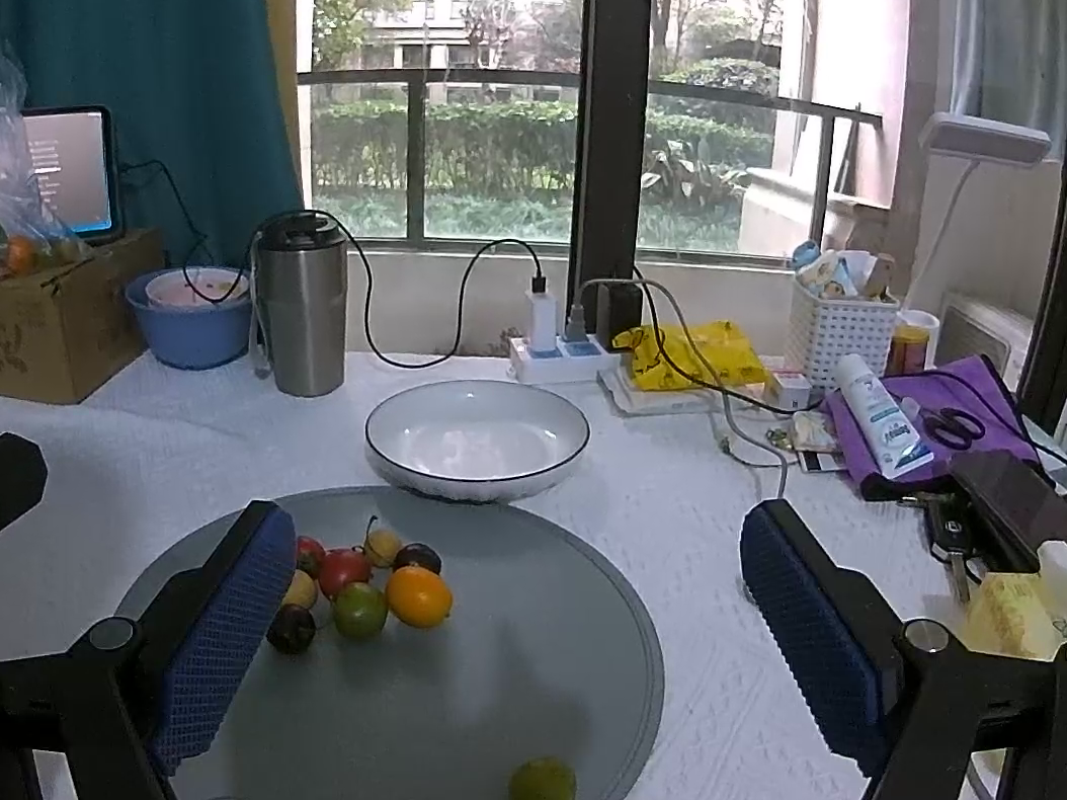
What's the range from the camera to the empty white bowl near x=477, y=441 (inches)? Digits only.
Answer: 20.3
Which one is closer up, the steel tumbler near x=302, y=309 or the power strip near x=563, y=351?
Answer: steel tumbler
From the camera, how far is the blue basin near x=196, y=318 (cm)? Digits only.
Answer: 57.1
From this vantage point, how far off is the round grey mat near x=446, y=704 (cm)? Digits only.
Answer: 26.9
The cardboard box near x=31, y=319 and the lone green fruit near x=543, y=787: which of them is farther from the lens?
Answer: cardboard box
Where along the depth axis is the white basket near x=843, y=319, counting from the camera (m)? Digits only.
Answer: 0.554
